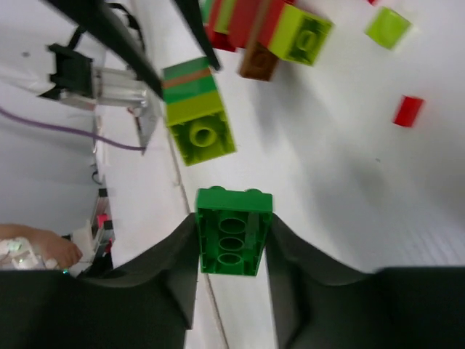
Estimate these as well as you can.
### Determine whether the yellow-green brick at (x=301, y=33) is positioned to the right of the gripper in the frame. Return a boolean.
true

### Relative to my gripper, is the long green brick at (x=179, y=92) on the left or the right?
left

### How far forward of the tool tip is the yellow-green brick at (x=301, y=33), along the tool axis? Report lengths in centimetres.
12.0 centimetres

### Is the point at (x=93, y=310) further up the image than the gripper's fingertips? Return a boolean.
false

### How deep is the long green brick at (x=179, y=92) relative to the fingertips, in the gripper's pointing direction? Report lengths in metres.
0.064 metres

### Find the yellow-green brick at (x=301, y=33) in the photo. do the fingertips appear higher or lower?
lower

